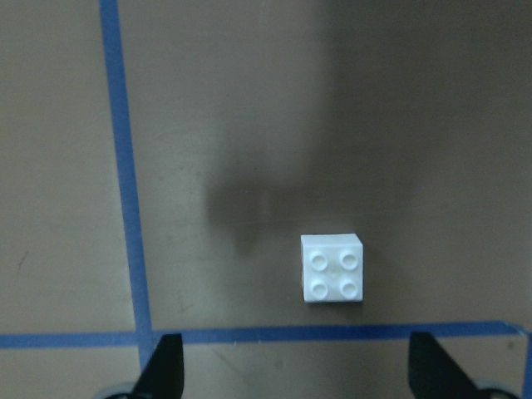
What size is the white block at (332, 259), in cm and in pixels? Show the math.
Real span: about 3.6 cm
Endpoints: (332, 234), (332, 301)
Span in the image = 301 - 234 = 67 px
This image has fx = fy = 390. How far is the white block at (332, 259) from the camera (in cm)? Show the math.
Distance from the camera = focal length * real span / span in the image = 390 * 3.6 / 67 = 21.0 cm
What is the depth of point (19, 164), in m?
0.213
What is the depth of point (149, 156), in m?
0.212
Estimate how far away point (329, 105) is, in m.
0.203
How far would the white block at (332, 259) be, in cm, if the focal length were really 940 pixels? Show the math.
Distance from the camera = focal length * real span / span in the image = 940 * 3.6 / 67 = 50.5 cm
